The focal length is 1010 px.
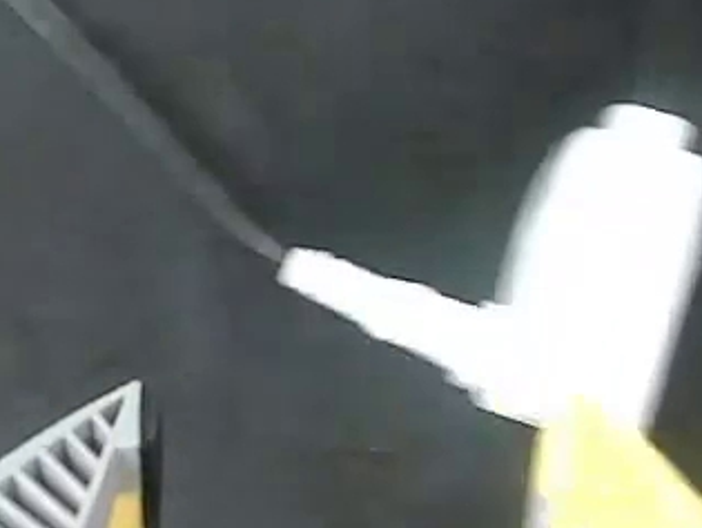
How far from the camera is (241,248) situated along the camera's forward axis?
0.190m

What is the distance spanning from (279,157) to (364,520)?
69 millimetres

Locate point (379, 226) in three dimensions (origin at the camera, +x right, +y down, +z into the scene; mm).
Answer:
(5, -7, 192)

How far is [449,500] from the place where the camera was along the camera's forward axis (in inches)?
7.51

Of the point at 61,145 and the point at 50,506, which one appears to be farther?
the point at 61,145

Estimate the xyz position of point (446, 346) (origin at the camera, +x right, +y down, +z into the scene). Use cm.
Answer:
(1.6, 1.4, 17.2)

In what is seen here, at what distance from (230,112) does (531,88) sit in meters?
0.056

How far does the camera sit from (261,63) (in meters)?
0.191

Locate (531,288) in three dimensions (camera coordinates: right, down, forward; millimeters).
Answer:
(29, 4, 173)

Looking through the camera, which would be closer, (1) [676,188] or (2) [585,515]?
(2) [585,515]

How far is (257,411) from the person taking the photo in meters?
0.189

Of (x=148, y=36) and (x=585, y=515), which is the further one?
(x=148, y=36)

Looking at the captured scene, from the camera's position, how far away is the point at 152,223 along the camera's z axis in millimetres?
188

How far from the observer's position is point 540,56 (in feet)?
0.642

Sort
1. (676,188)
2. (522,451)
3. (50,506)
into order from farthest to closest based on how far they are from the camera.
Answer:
(522,451), (676,188), (50,506)

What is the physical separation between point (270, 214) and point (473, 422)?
0.175ft

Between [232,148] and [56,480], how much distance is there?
0.097m

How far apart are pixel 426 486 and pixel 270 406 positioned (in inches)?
1.26

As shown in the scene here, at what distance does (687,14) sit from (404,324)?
0.081 m

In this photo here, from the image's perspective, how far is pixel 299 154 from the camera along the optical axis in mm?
191

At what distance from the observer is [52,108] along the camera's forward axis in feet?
0.616

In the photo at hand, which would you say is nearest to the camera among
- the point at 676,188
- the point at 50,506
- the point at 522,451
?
the point at 50,506

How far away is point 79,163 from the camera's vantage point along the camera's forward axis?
0.188 metres
